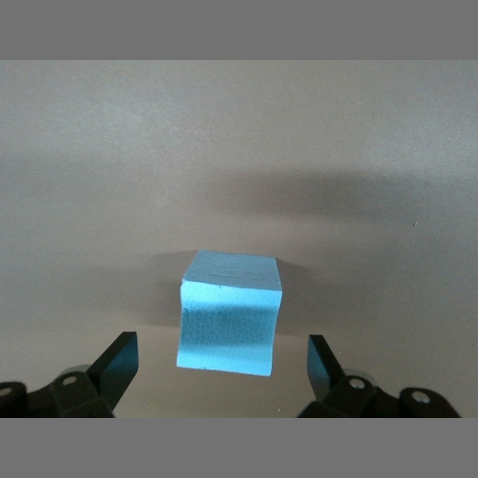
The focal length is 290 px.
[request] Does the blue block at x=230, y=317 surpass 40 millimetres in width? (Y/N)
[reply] Y
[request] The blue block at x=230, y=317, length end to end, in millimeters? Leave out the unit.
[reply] 80
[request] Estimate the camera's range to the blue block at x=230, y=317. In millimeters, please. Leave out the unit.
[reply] 161
